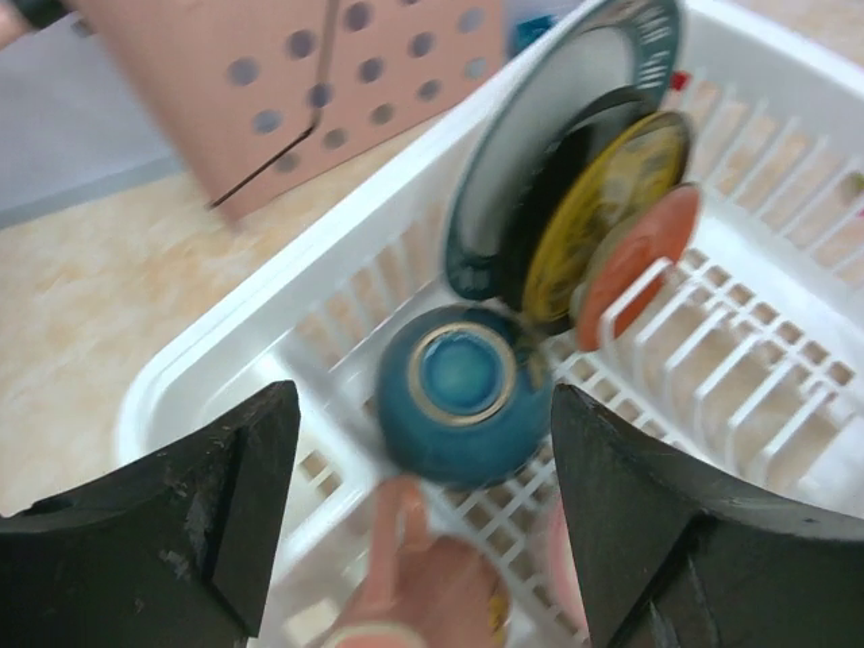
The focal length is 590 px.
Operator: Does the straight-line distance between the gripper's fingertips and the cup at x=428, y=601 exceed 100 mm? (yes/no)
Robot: yes
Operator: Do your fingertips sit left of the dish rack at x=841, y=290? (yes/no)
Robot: yes
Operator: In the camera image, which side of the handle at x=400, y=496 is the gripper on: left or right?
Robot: right
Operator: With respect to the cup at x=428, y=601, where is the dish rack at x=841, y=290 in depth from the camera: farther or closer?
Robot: farther
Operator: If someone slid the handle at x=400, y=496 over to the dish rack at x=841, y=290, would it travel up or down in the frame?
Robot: up
